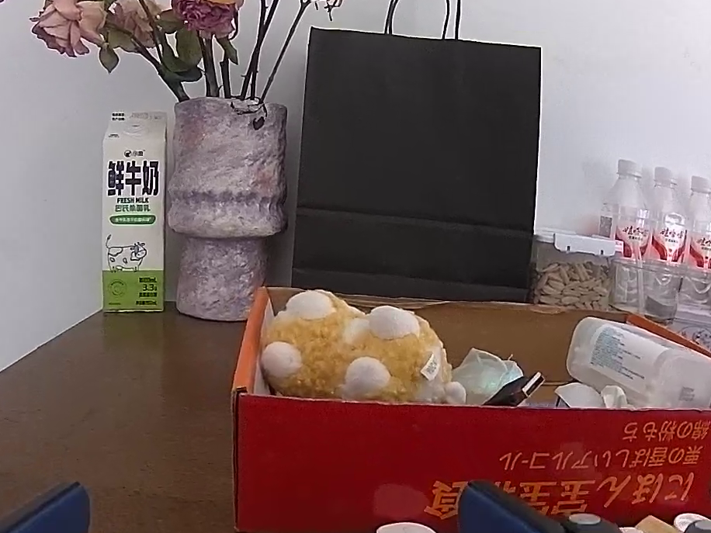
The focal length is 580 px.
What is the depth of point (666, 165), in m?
0.615
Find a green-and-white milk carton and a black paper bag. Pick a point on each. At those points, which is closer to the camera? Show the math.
Green-and-white milk carton: at (133, 211), depth ≈ 62.5 cm
Black paper bag: at (419, 164), depth ≈ 56.5 cm
Comparison: 56.5 < 62.5
Answer: black paper bag
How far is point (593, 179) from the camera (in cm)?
63.7
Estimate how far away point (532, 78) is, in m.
0.514
